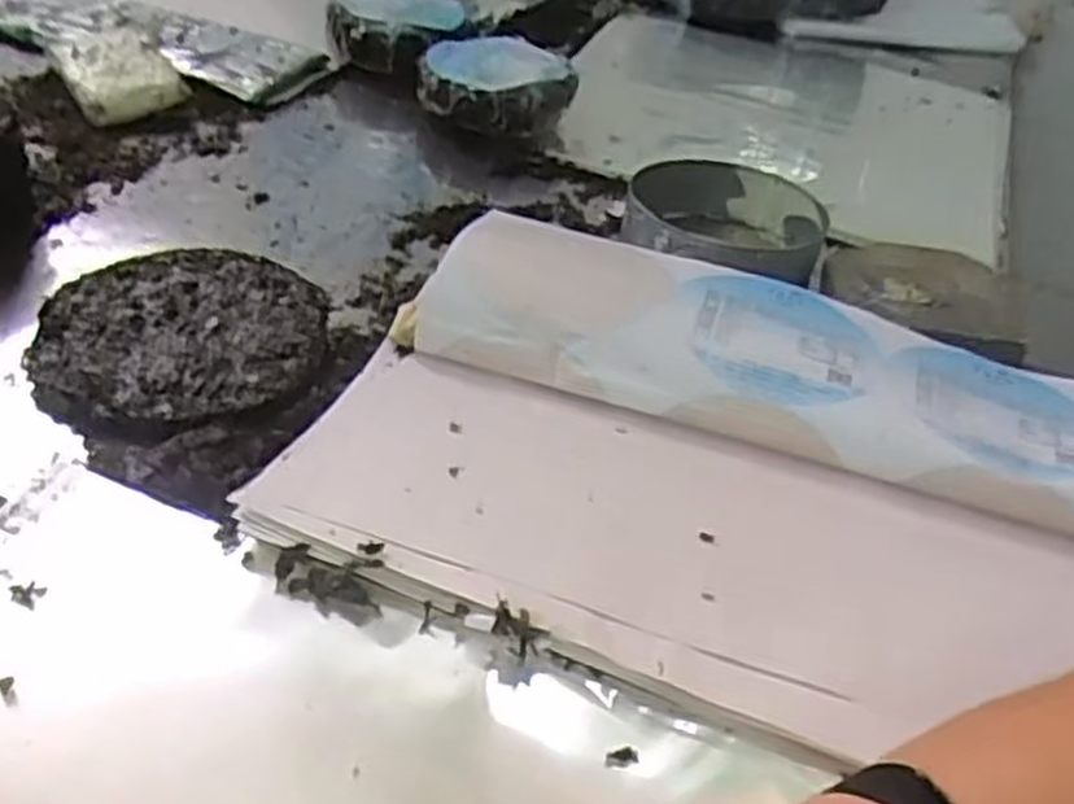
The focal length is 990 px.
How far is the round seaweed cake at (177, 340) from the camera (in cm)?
69.8
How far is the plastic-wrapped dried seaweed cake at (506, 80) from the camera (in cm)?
108.0
